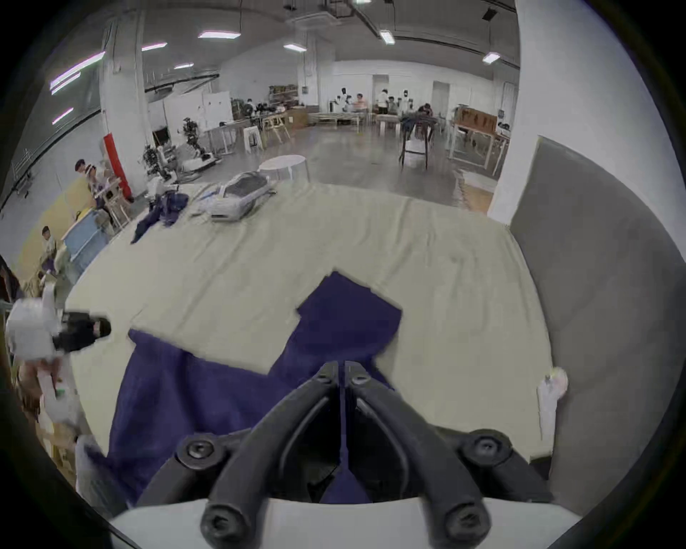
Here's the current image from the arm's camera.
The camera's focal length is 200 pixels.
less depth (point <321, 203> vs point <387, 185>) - point <321, 203>
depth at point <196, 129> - 3.06 meters
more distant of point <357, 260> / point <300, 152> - point <300, 152>
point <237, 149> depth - 3.34 meters
